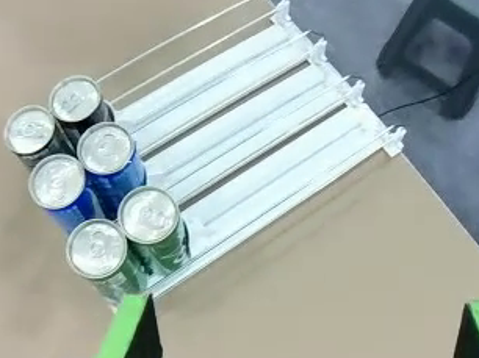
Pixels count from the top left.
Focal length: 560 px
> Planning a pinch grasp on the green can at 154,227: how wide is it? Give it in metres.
About 0.049 metres.
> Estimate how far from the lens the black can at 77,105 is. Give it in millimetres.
I'd say 516 millimetres.
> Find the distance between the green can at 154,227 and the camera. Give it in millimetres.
Depth: 461 millimetres.
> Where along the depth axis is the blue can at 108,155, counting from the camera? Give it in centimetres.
It's roughly 48.2 centimetres from the lens.
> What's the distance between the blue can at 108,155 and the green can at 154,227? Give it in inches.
Roughly 3.1 inches in a straight line.
